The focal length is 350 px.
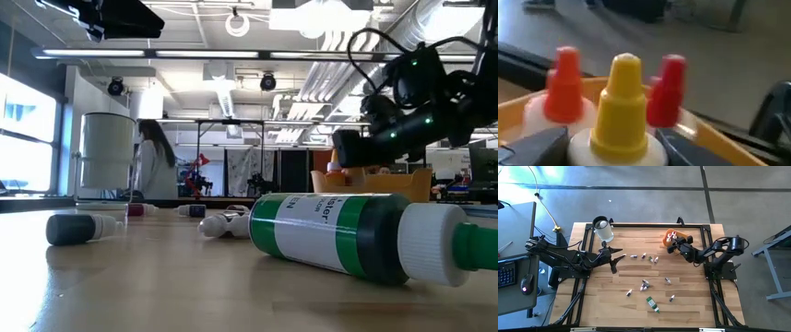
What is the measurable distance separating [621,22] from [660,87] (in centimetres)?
254.0

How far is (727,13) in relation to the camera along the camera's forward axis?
9.942ft

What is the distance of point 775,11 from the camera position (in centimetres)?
343.0

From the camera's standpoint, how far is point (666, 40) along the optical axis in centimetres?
249.8

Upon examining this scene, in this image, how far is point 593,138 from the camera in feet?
0.289

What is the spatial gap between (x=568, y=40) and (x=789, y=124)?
2.058 meters

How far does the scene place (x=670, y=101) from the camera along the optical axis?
0.413ft

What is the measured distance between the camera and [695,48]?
2479mm

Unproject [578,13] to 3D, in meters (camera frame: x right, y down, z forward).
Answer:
(-0.503, -0.525, 2.610)

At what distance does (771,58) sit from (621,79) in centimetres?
263.5

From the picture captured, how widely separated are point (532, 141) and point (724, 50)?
8.277 feet

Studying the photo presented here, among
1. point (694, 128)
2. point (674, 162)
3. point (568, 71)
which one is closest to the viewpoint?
point (674, 162)

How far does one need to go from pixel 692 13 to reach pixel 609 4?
26.17 inches

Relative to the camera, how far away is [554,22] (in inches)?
94.77

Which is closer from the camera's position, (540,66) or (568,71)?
(568,71)

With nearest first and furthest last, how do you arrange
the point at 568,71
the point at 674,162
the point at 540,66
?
the point at 674,162, the point at 568,71, the point at 540,66

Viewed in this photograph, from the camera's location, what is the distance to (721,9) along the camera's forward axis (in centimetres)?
307.4

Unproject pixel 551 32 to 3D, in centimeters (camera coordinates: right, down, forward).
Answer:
(-62.6, -34.2, 228.6)

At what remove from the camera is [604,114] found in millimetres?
85

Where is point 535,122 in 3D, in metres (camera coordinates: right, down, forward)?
(-0.036, 0.013, 0.112)

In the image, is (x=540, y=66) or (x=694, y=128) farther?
(x=540, y=66)
